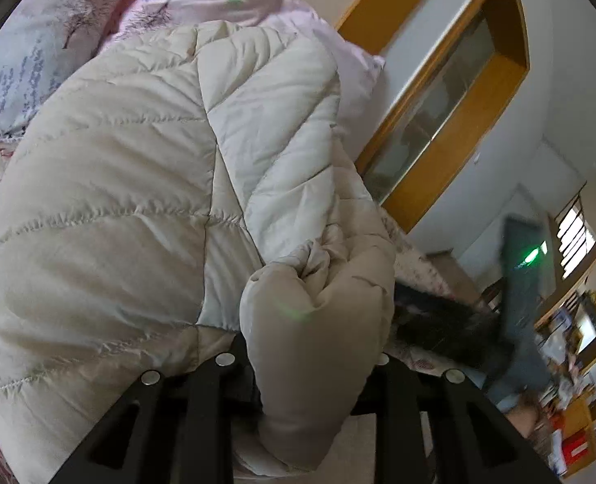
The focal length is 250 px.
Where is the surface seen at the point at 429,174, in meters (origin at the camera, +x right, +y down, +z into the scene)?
(0.883, -0.463, 1.496)

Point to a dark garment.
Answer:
(444, 322)

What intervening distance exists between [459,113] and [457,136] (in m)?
0.170

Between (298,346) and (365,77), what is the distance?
24.31 inches

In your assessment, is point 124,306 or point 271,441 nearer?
point 271,441

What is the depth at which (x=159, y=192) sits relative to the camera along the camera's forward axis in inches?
5.22

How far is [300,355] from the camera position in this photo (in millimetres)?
69

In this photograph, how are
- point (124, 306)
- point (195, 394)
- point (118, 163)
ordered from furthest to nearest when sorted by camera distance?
1. point (118, 163)
2. point (124, 306)
3. point (195, 394)

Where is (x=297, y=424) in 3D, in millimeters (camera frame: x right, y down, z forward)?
(0, 59, 66)

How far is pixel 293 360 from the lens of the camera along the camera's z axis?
69 millimetres

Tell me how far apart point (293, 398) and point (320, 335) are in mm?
22

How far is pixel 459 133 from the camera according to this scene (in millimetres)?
1310

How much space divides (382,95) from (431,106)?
860 millimetres

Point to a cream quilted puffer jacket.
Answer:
(133,195)

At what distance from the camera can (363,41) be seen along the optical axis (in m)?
0.492

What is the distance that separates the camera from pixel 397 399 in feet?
0.202

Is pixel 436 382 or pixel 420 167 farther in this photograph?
pixel 420 167

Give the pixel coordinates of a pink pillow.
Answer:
(346, 44)

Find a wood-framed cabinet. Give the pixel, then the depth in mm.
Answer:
(448,106), 1253 mm

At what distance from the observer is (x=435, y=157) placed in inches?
56.95

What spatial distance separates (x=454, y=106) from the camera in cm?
126.6
